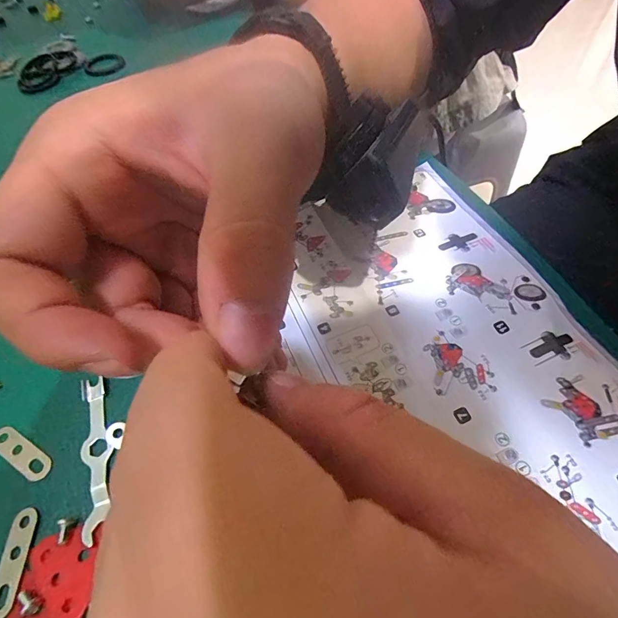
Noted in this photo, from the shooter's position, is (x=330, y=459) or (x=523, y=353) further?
(x=523, y=353)

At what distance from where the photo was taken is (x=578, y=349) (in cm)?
16.8

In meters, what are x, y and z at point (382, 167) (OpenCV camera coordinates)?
(0.033, -0.063, 0.164)

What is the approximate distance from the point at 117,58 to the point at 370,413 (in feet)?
1.402

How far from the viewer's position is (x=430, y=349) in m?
0.173

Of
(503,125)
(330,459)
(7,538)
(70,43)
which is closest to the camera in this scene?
(330,459)

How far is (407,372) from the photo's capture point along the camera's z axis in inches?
6.67

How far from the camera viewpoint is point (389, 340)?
0.586 feet

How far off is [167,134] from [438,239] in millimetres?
156

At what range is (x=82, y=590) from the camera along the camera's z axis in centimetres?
13.2

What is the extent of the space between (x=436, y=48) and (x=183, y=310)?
0.250 metres

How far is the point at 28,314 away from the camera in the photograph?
3.30 inches

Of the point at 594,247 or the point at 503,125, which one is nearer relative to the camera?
the point at 594,247

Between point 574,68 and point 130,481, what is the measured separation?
87.4 centimetres

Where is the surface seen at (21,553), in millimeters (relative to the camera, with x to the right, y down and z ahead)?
(-108, 91, 140)

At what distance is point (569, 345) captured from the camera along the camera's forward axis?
0.170 meters

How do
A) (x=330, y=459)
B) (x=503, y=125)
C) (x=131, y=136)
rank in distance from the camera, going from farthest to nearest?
(x=503, y=125), (x=131, y=136), (x=330, y=459)

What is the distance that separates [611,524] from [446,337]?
86 millimetres

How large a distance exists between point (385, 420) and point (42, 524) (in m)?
0.149

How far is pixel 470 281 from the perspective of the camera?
19.2cm

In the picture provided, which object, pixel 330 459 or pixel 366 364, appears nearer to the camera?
pixel 330 459

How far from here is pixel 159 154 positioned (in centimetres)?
10.2

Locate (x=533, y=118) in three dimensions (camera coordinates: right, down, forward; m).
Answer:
(0.417, -0.354, 0.689)
